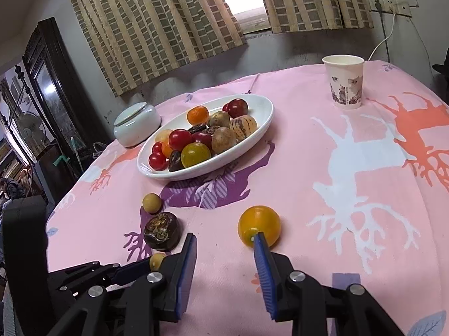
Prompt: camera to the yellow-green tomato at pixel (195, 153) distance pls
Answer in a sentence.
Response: Judging by eye, the yellow-green tomato at pixel (195, 153) is 25 cm from the camera.

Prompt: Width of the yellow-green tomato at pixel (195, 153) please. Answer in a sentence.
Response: The yellow-green tomato at pixel (195, 153) is approximately 4 cm in width.

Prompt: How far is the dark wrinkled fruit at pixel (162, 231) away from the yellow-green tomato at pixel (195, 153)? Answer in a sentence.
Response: In the real scene, the dark wrinkled fruit at pixel (162, 231) and the yellow-green tomato at pixel (195, 153) are separated by 11 cm, point to point.

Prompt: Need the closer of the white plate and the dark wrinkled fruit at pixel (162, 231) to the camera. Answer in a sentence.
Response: Between the dark wrinkled fruit at pixel (162, 231) and the white plate, the nearer to the camera turns out to be the dark wrinkled fruit.

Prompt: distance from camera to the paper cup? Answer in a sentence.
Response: The range from the camera to the paper cup is 23 cm.

